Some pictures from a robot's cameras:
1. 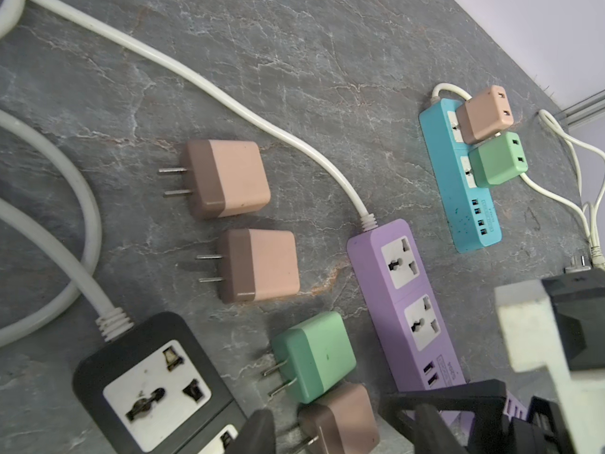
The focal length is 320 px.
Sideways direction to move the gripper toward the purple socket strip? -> right
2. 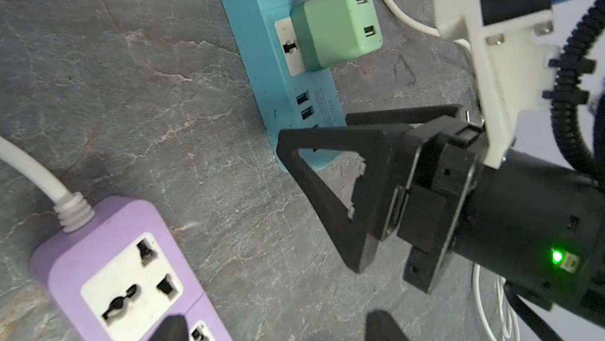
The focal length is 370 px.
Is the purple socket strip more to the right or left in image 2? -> left
